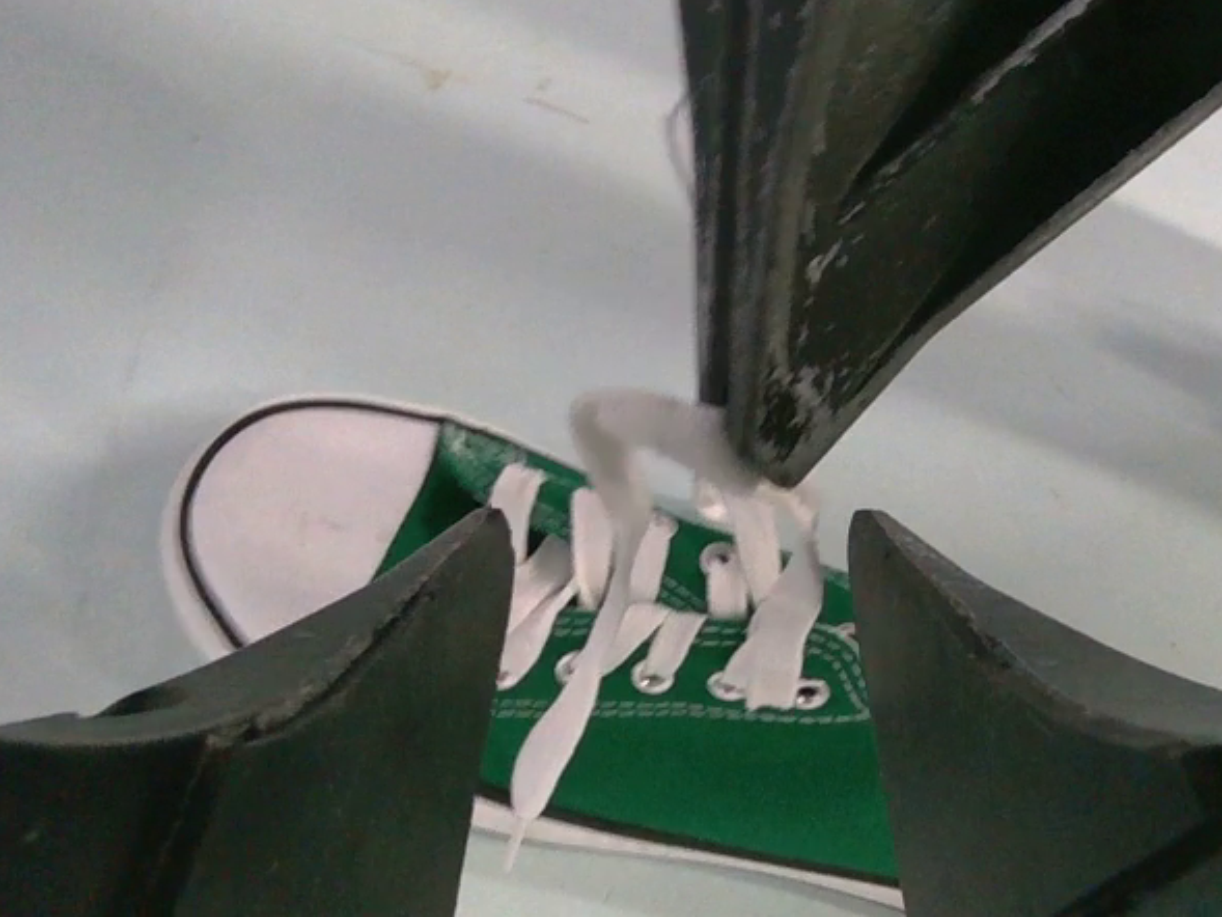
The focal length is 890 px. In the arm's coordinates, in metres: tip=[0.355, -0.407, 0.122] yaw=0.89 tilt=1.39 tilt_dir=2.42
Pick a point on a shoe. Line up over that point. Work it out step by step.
Shoe: at (718, 772)
Where the gripper would land: (670, 527)
Error right in the picture ~ 0.027 m
Error up in the picture ~ -0.028 m
Picture right, in the arm's axes = (cos(yaw), sin(yaw)) = (cos(0.89), sin(0.89)) = (0.629, 0.777)
Picture up, in the arm's axes = (-sin(yaw), cos(yaw)) = (-0.777, 0.629)
Move = error right * picture right + error up * picture up = 0.027 * (0.629, 0.777) + (-0.028) * (-0.777, 0.629) = (0.039, 0.003) m
Target = tip + move = (0.355, -0.407) + (0.039, 0.003) = (0.394, -0.404) m
Distance to move = sqrt(0.039**2 + 0.003**2) = 0.039 m
Lined up before moving (within 0.02 m)? 0.039 >= 0.02, so no
